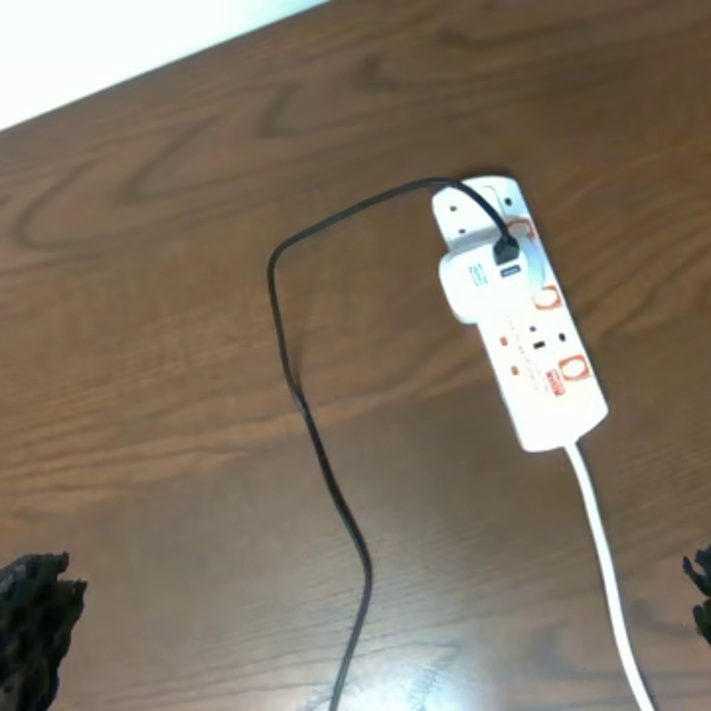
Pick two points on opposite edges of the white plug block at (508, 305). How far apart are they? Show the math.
Physical span ≈ 19.8 cm
Edges: (463, 193), (566, 446)
Apparent span = sqrt((566 - 463)^2 + (446 - 193)^2) = 273 px
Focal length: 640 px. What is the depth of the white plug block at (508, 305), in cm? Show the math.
Distance from the camera = focal length * physical span / apparent span = 640 * 19.8 / 273 = 46.4 cm
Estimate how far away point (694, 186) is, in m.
0.484
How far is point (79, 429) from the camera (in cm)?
53.1
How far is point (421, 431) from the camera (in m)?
0.487
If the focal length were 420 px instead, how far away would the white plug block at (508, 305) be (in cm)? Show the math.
Distance from the camera = focal length * physical span / apparent span = 420 * 19.8 / 273 = 30.5 cm
